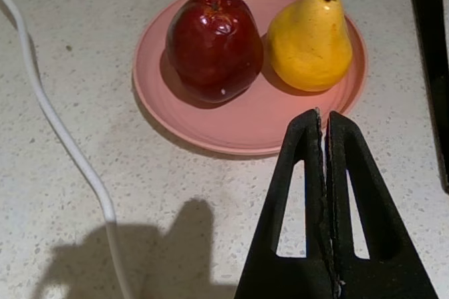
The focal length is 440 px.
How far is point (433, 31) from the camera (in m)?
0.418
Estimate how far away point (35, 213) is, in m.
0.323
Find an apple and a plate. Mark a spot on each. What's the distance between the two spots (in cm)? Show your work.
Apple: pixel (214, 43), depth ≈ 31.4 cm
Plate: pixel (242, 128), depth ≈ 35.8 cm
Gap across the image ≈ 6.2 cm
Depth gap = 35.8 - 31.4 = 4.4 cm
Distance = √(gap across the image² + depth gap²) = √(6.2² + 4.4²) = 7.6 cm
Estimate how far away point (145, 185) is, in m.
0.335
